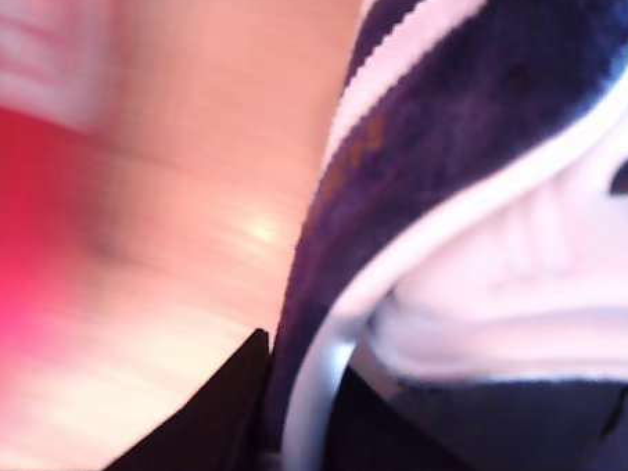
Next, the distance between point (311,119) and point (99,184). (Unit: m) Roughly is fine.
~0.08 metres
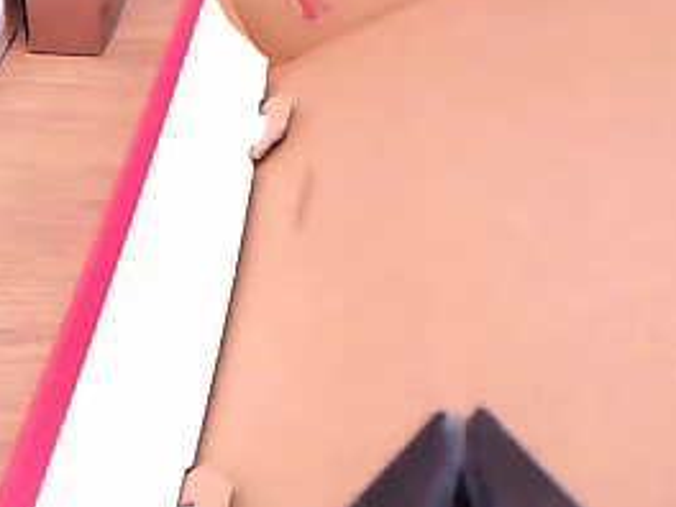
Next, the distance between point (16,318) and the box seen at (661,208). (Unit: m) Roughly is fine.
~0.19 metres
